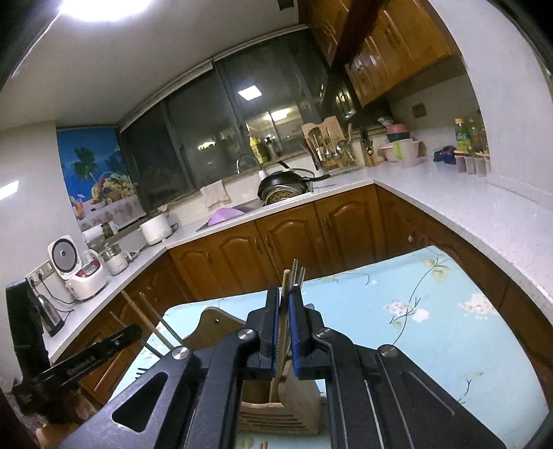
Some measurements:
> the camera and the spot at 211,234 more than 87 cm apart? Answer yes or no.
Yes.
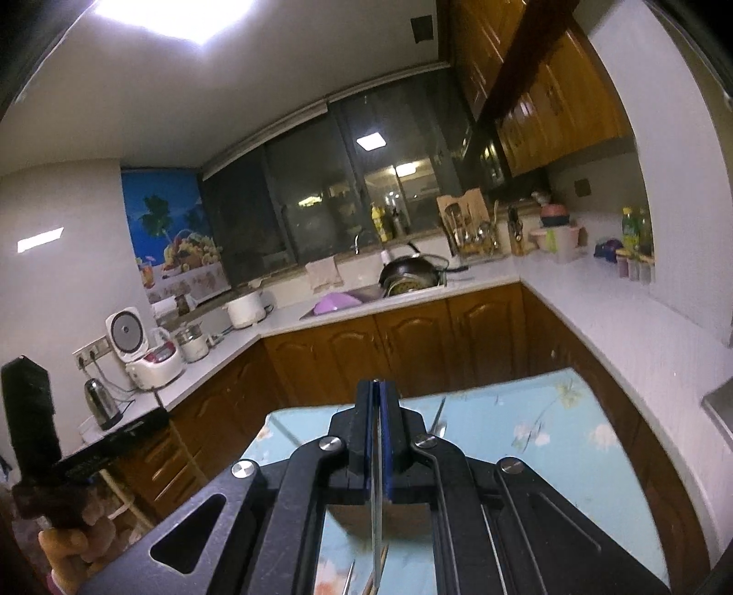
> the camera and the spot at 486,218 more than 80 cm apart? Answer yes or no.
Yes.
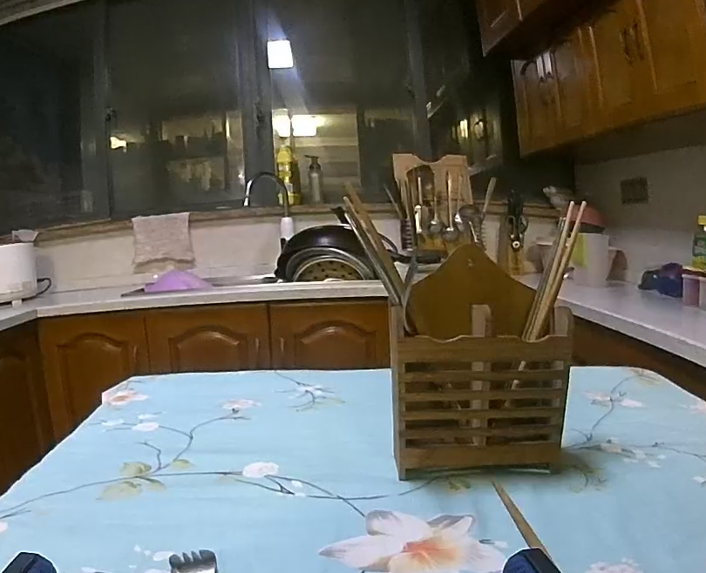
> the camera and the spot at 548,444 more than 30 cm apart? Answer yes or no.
Yes.
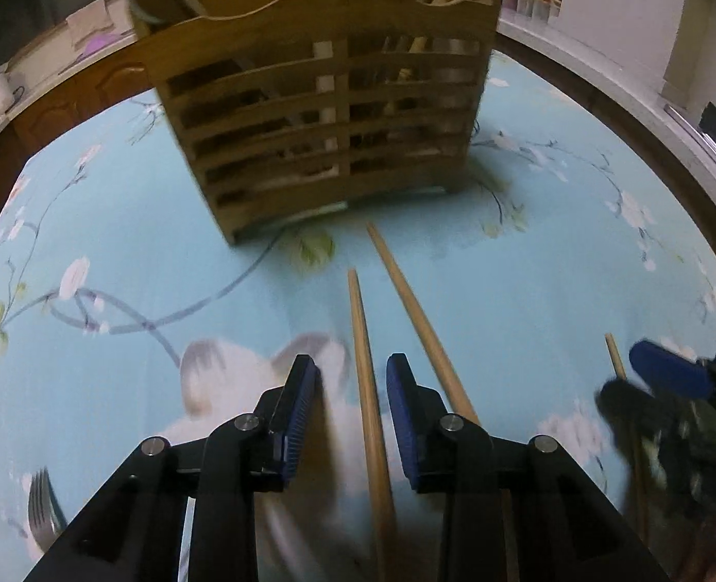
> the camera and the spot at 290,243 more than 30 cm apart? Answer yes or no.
No.
